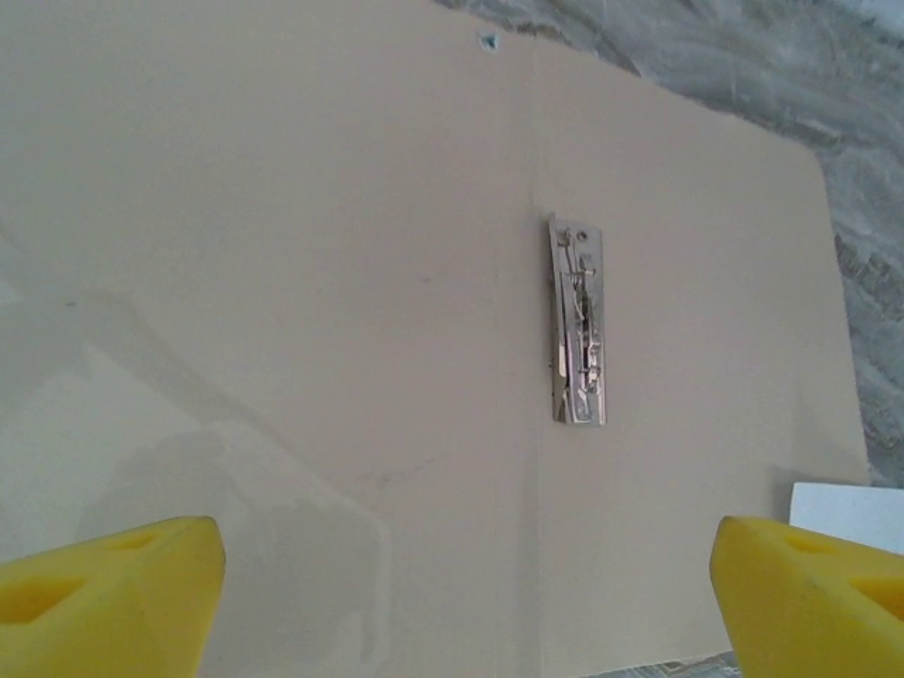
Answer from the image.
Which side of the metal clip is the midpoint between the metal clip and the folder, left or right? -> left
Would pushing the folder away from the metal clip send it rightward in this image? -> no
